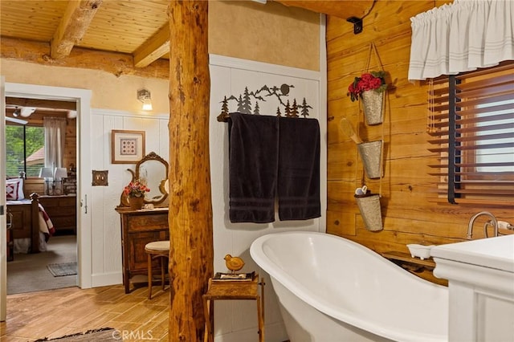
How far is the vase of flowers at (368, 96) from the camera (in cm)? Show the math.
Endpoints: (368, 71), (368, 125)
Real span ≈ 37.3 cm
Span in the image = 125 − 71 = 54 px
Focal length ≈ 410 px
Depth = focal length × real span / span in the image = 410 × 37.3 / 54 = 283.2 cm
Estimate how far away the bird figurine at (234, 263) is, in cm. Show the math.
Endpoints: (224, 263), (244, 263)
Real span ≈ 12.4 cm
Span in the image = 244 − 224 = 20 px
Depth = focal length × real span / span in the image = 410 × 12.4 / 20 = 254.2 cm
